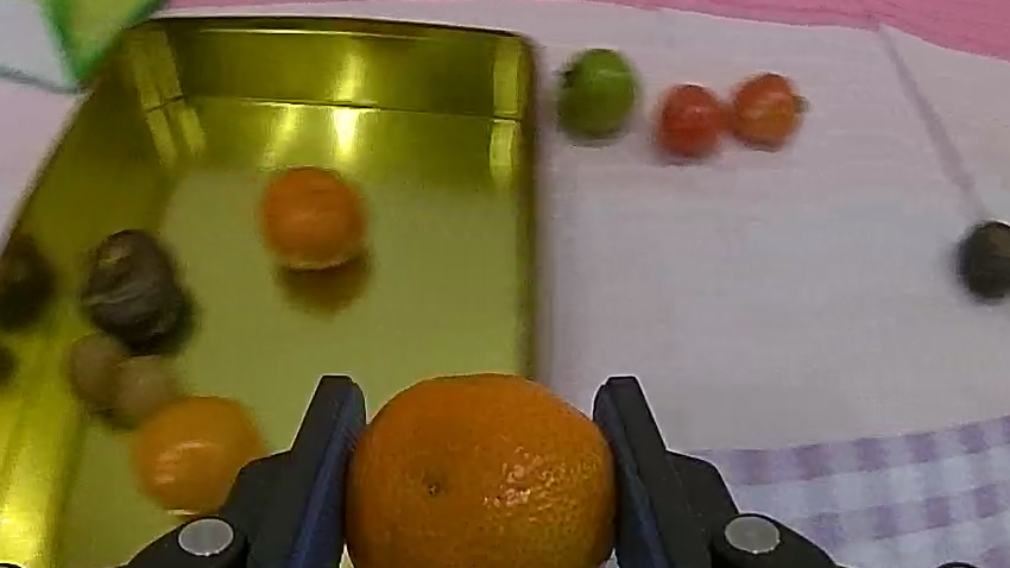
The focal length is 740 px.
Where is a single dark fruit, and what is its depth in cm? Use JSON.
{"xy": [993, 259], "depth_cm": 25.9}
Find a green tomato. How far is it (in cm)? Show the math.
Position in the image: (595, 93)
Edge pixels: (597, 49), (597, 143)
Size in pixels = 143 - 49 = 94 px
Actual size ≈ 4.0 cm
Distance from the camera = focal length * actual size / size in pixels = 740 * 4.0 / 94 = 31.5 cm
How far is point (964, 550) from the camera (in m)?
0.20
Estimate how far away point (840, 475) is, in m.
0.22
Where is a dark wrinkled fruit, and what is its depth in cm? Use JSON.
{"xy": [136, 297], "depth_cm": 22.6}
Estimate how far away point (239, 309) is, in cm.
25.1
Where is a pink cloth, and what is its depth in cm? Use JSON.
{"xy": [724, 235], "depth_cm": 28.3}
